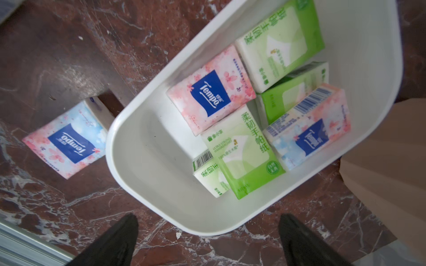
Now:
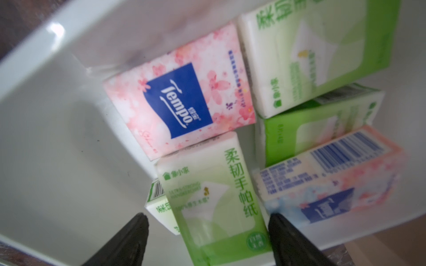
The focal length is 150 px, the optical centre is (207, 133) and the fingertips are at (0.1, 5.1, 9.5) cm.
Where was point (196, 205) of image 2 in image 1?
[230, 152]
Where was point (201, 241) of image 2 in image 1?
[238, 175]
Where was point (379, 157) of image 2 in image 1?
[329, 96]
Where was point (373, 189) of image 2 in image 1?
[336, 118]
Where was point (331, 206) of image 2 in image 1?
[314, 136]
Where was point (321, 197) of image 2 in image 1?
[304, 129]
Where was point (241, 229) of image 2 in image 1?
[261, 161]
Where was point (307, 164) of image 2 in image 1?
[293, 114]
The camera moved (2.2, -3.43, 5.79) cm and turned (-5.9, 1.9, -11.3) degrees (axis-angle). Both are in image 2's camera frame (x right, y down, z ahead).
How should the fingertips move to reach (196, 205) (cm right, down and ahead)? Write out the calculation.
Match in image 1: (230, 152)
Lens distortion: small
With the camera's turn undone = (230, 152) rotated by (5.9, -1.9, 11.3) degrees = (222, 140)
Shift in y = 140 - 205 = -65 px
Pixels from centre = 140 - 133 = 7 px
Depth = (focal length · move down - pixels from centre · move ahead) / shift = (150 · (-3.43) - 7 · 5.79) / (-65) = (-514.5 - 40.53) / (-65) = -555.03 / (-65) = 8.5 cm
Right of the camera ≈ -0.7 cm
Down from the camera ≈ 3.8 cm
Offset = (right, down, depth) - fingertips = (-0.7, 3.8, 8.5) - (0.1, 5.1, 9.5) = (-0.8, -1.3, -1.0) cm
Would the fingertips close on that exact spot? maybe
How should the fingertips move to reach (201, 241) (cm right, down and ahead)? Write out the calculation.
Match in image 1: (238, 175)
Lens distortion: small
With the camera's turn undone = (238, 175) rotated by (5.9, -1.9, 11.3) degrees = (225, 163)
Shift in y = 163 - 241 = -78 px
Pixels from centre = 163 - 133 = 30 px
Depth = (focal length · move down - pixels from centre · move ahead) / shift = (150 · (-3.43) - 30 · 5.79) / (-78) = (-514.5 - 173.7) / (-78) = -688.2 / (-78) = 8.8 cm
Right of the camera ≈ -0.4 cm
Down from the camera ≈ 6.0 cm
Offset = (right, down, depth) - fingertips = (-0.4, 6.0, 8.8) - (0.1, 5.1, 9.5) = (-0.5, 0.9, -0.7) cm
Would the fingertips close on that exact spot? yes
